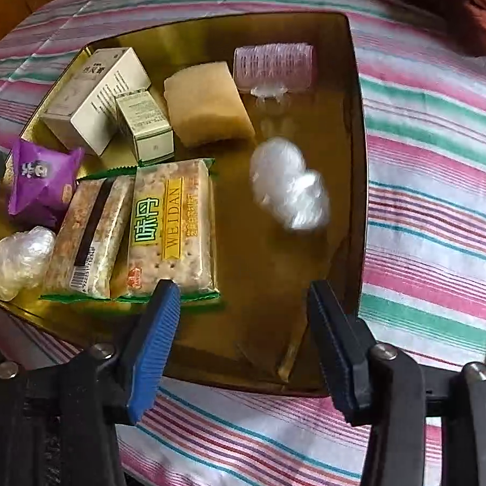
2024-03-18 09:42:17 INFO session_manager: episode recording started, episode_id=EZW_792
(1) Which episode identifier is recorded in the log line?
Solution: The recorded episode identifier is EZW_792.
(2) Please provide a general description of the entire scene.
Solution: A gold-coloured tray holds an assortment of items, including packaged crackers, small boxes, a purple packet, a beige block and a pink roller. The tray rests on a striped, multicoloured cloth. Two dark gripper fingers extend into the view from the lower edge.
(3) Hey, how wide's the blurred white plastic ball at (290,184) (millimetres)? Format: JSON
Solution: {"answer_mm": 37}
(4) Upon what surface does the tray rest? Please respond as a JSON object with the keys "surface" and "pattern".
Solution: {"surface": "cloth", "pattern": "striped"}
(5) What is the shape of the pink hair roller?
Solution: Cylindrical
